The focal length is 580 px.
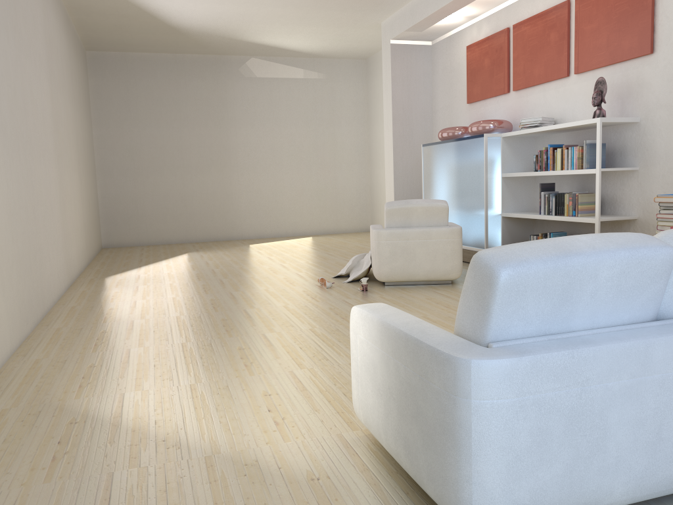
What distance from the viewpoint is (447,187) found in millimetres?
7693

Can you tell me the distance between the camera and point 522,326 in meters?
1.67

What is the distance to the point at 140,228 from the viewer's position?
11.1 m

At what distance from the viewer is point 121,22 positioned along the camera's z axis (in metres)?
8.83

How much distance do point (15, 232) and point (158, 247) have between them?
660 cm

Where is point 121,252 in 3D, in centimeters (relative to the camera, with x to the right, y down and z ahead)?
(-373, -1, 1011)

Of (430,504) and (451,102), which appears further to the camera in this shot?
(451,102)

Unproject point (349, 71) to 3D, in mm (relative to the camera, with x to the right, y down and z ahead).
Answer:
(264, -3736, 12024)

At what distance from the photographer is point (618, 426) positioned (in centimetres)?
166

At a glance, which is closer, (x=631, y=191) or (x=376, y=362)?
(x=376, y=362)

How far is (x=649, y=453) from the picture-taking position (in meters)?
1.71

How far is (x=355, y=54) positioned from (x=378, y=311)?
408 inches

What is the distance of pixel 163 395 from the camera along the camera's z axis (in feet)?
9.76

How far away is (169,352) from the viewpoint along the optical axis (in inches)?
148

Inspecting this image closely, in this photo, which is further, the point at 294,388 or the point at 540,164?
the point at 540,164

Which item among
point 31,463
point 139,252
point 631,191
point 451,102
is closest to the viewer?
point 31,463

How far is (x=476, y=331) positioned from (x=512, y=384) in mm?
206

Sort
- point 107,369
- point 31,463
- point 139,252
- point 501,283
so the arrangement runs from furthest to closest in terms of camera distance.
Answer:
point 139,252 > point 107,369 > point 31,463 > point 501,283

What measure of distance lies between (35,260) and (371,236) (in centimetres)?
306

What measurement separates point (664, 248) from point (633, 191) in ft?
14.2

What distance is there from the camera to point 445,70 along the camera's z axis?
890 cm

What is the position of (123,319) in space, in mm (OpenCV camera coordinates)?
(-1738, 551, 4765)

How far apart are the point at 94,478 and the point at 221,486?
0.49 m
